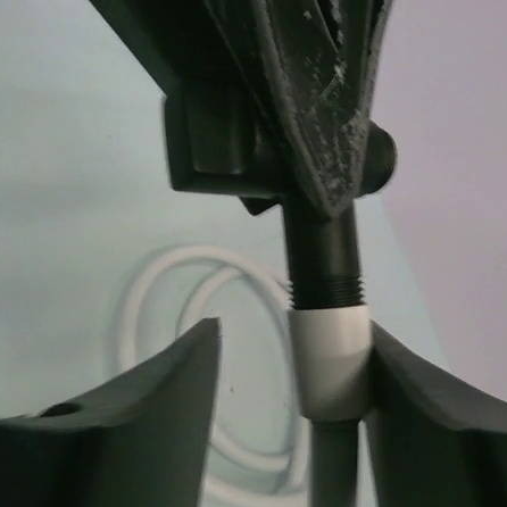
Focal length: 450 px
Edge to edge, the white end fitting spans 1.9 centimetres.
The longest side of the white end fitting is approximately 2.8 centimetres.
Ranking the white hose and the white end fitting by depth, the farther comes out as the white hose.
